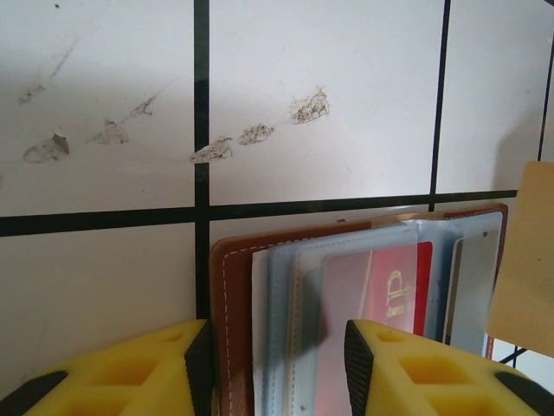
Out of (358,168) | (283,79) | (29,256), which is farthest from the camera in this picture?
(358,168)

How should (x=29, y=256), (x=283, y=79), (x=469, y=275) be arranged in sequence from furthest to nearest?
(x=469, y=275) > (x=283, y=79) > (x=29, y=256)

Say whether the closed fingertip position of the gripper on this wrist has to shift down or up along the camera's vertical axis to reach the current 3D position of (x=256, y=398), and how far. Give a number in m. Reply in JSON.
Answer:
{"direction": "down", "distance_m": 0.018}

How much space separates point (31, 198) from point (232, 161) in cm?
4.5

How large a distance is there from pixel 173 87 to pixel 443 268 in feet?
0.37

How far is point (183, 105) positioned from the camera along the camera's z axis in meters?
0.08

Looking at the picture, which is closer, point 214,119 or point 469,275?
point 214,119

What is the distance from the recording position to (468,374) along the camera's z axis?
0.06m

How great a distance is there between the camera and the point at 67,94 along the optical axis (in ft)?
0.23

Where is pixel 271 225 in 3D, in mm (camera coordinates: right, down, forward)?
(-1, 5, 101)

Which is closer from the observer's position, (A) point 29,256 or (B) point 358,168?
(A) point 29,256

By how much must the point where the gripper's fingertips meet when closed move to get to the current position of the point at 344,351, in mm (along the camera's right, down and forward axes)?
(20, 10, 12)

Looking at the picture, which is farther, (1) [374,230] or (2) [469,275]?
(2) [469,275]

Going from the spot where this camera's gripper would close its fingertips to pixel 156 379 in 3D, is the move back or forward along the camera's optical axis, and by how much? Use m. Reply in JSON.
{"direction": "back", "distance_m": 0.032}

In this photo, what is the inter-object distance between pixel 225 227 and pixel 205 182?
0.044 ft

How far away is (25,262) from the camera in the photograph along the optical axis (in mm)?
69

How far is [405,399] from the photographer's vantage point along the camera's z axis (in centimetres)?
5.5

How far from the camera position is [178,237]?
0.09m

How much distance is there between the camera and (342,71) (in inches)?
4.24

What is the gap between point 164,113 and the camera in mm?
80

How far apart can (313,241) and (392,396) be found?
0.05 metres

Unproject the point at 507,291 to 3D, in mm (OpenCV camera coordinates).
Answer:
(108, 38, 158)

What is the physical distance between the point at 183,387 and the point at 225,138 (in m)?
0.06

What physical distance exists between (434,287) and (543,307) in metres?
0.07

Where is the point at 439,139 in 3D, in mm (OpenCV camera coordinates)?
(67, -29, 140)

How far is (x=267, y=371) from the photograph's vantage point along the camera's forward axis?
0.09 metres

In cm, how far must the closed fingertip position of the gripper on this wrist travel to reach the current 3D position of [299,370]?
1.3
